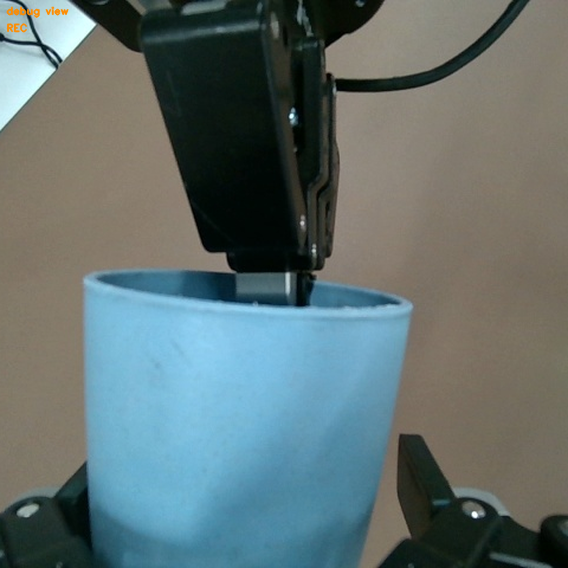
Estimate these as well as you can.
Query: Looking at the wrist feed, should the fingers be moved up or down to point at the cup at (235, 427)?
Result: Up.
